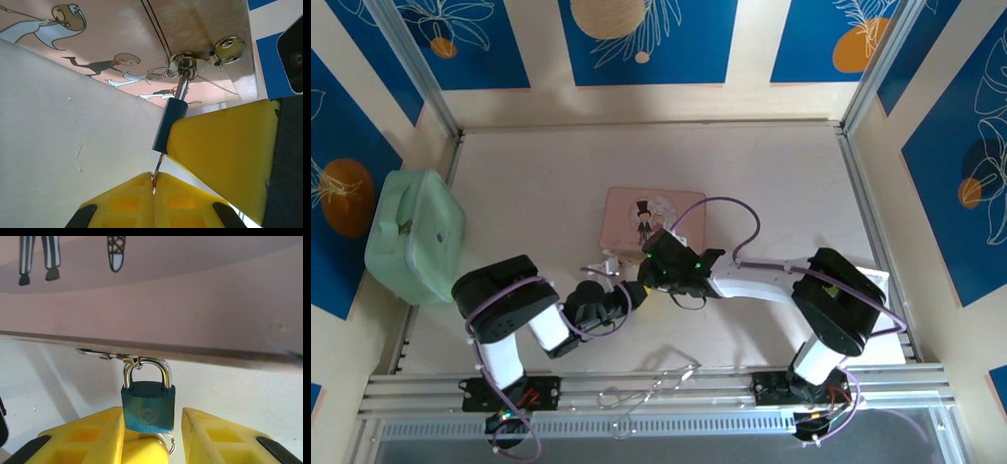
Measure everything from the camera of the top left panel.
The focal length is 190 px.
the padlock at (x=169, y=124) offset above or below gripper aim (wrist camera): up: 3.2 centimeters
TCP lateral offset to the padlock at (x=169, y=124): right: 0.6 centimeters
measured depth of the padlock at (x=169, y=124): 8.2 centimeters
